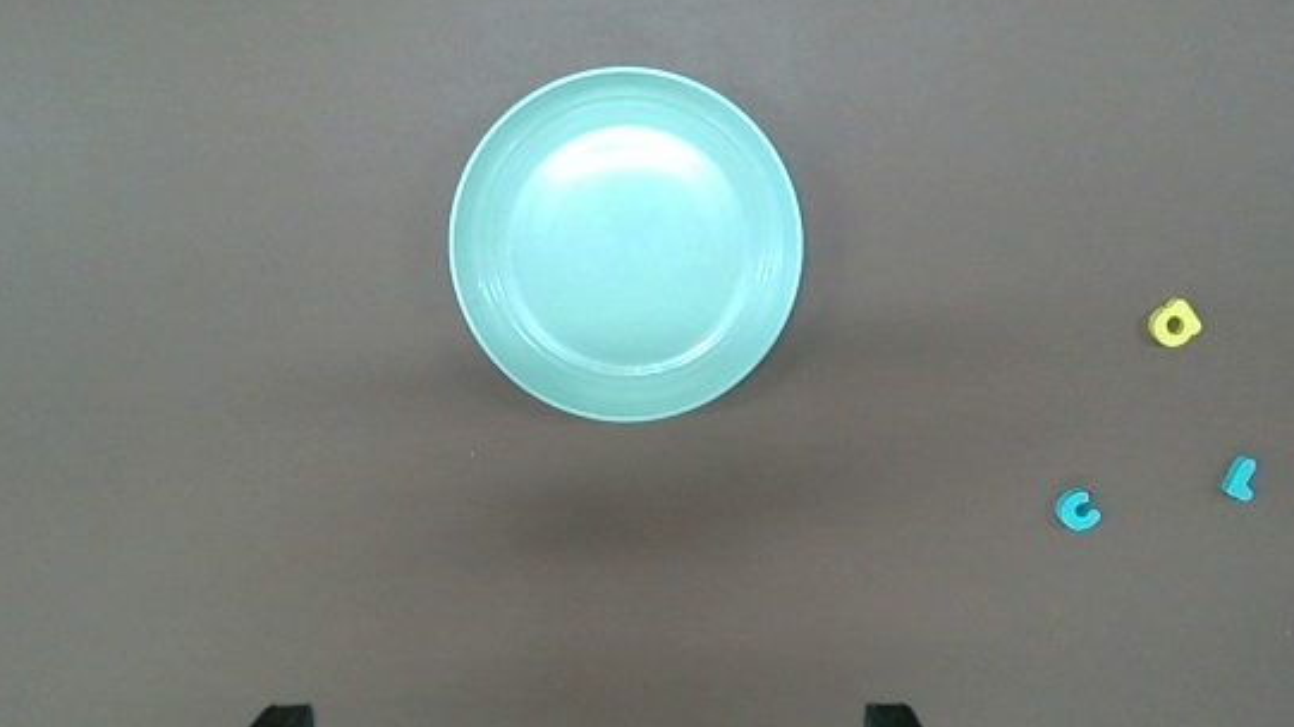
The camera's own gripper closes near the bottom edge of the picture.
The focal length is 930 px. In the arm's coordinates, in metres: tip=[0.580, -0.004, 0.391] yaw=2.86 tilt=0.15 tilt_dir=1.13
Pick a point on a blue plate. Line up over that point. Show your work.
Blue plate: at (625, 237)
Going straight down, the gripper lands at: (648, 322)
Gap right in the image ≈ -0.012 m
Gap up in the image ≈ 0.050 m
Image right, in the arm's axes = (cos(yaw), sin(yaw)) = (cos(2.86), sin(2.86)) = (-0.961, 0.278)
Image up, in the arm's axes = (-sin(yaw), cos(yaw)) = (-0.278, -0.961)
Move = gap right * image right + gap up * image up = -0.012 * (-0.961, 0.278) + 0.050 * (-0.278, -0.961) = (-0.002, -0.051) m
Target = tip + move = (0.580, -0.004) + (-0.002, -0.051) = (0.578, -0.055) m
Distance to move = sqrt((-0.002)^2 + (-0.051)^2) = 0.051 m
Lined up to begin with (within 0.02 m)? 0.051 >= 0.02, so no
